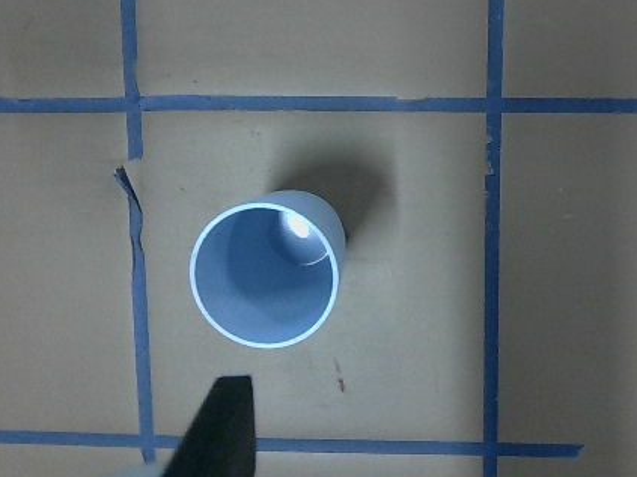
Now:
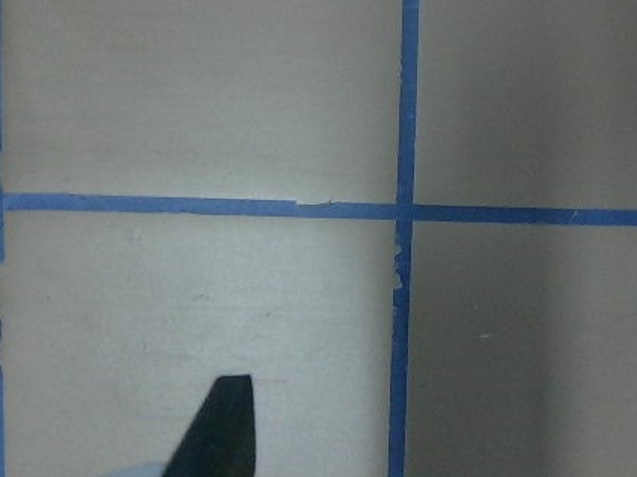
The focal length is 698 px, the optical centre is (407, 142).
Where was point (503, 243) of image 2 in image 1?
[585, 131]
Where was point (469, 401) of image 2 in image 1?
[554, 274]
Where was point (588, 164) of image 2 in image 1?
out of view
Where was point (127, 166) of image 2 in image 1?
[247, 69]
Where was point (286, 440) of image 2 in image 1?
[392, 310]
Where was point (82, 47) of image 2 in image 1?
out of view
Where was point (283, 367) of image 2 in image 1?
[389, 246]
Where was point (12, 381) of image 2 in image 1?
[152, 262]
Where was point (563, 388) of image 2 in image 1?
out of view
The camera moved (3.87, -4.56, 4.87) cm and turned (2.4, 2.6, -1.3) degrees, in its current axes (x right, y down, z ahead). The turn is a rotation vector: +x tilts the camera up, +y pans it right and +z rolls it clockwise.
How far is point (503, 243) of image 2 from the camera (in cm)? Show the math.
Match in image 1: (585, 131)
Lens distortion: small
Without the rotation = (585, 131) rotated by (-2.4, -2.6, 1.3) degrees = (552, 164)
Parallax in y = 164 - 243 = -79 px
Pixels from centre = 164 - 142 = 22 px
Depth = (focal length * move down - pixels from centre * move ahead) / parallax = (698 * (-4.56) - 22 * 4.87) / (-79) = (-3182.88 - 107.14) / (-79) = -3290.02 / (-79) = 41.6 cm
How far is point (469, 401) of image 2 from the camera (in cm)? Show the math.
Match in image 1: (554, 274)
Lens distortion: small
Without the rotation = (554, 274) rotated by (-2.4, -2.6, 1.3) degrees = (519, 306)
Parallax in y = 306 - 401 = -95 px
Pixels from centre = 306 - 142 = 164 px
Depth = (focal length * move down - pixels from centre * move ahead) / parallax = (698 * (-4.56) - 164 * 4.87) / (-95) = (-3182.88 - 798.68) / (-95) = -3981.56 / (-95) = 41.9 cm
